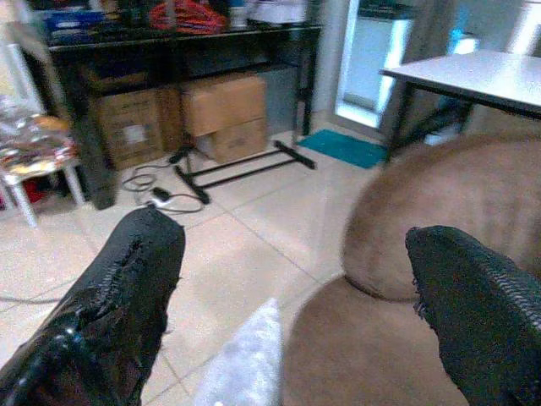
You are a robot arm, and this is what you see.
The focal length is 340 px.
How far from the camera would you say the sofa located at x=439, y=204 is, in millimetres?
The depth is 608 millimetres.
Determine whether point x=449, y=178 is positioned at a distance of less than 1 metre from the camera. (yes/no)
yes
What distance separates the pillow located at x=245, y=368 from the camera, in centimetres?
The pillow located at x=245, y=368 sits about 57.9 centimetres away.
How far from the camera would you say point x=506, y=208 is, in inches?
23.3 inches.
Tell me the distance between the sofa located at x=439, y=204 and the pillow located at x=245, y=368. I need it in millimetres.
I'd say 440 millimetres.
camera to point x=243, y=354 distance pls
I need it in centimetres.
60.4 centimetres.
